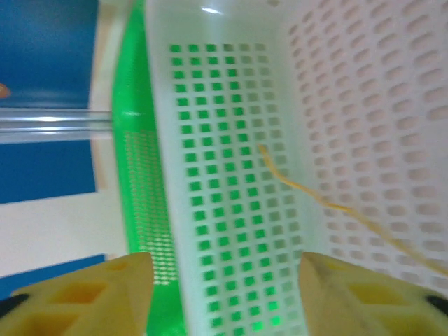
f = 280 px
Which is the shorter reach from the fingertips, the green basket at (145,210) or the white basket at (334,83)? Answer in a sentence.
The white basket is nearest.
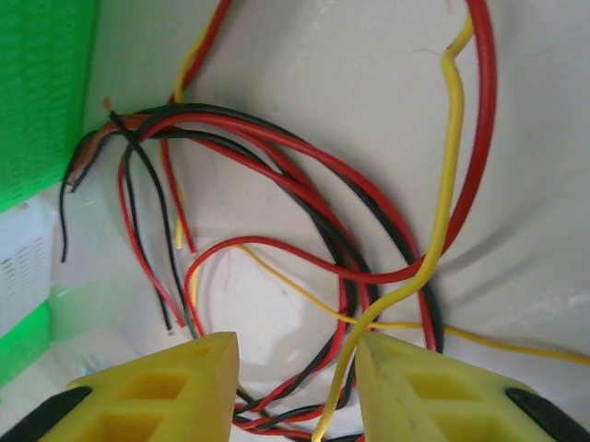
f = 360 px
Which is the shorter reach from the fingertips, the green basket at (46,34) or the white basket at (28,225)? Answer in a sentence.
The green basket is nearest.
